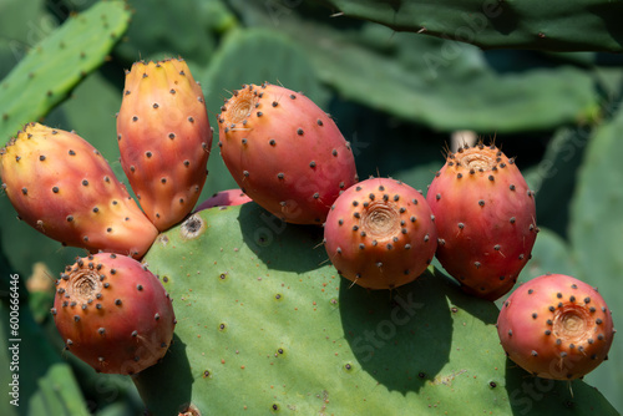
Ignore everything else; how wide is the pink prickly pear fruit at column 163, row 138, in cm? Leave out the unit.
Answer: 4.1
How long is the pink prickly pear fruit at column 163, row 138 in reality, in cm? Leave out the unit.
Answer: 7.3
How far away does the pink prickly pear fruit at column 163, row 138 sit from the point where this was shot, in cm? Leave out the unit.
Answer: 47.0
